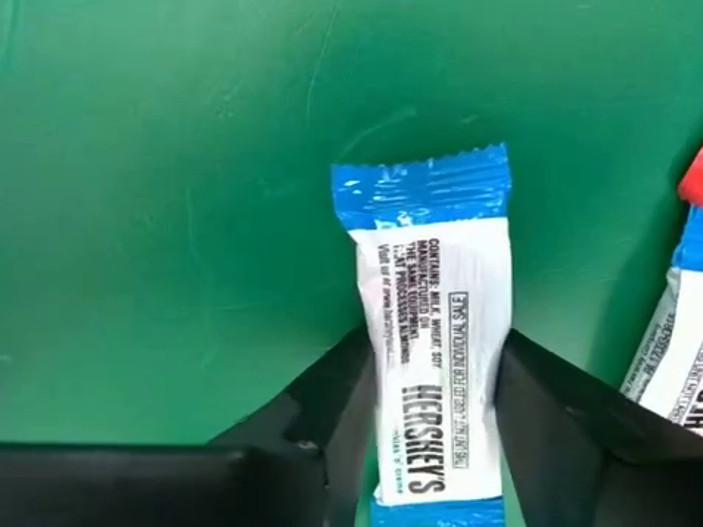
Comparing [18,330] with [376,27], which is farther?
[18,330]

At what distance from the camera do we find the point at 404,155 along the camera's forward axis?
89mm

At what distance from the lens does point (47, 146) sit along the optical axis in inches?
3.54

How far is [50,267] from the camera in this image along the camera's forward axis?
0.099 meters

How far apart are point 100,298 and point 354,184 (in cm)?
5.9

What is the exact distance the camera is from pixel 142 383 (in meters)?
0.109

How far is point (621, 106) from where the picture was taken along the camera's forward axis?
8.5 cm

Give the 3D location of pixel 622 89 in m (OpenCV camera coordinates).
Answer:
(0.049, -0.031, 0.084)

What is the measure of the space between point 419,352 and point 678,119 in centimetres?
6.5

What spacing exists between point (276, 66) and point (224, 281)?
0.043 metres

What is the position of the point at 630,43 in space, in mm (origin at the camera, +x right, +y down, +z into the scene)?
(49, -38, 81)

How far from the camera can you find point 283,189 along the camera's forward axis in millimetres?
92

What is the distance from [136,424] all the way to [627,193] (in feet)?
0.391

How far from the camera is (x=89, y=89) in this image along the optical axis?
0.086 m

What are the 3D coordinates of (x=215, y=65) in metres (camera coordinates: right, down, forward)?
(-0.023, -0.034, 0.084)

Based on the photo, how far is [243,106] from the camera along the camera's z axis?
0.284 ft

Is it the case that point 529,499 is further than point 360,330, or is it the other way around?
point 360,330

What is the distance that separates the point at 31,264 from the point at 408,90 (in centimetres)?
8.3

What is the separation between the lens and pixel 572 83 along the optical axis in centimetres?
8.3

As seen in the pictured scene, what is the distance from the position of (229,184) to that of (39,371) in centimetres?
6.4

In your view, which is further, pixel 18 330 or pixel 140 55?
pixel 18 330
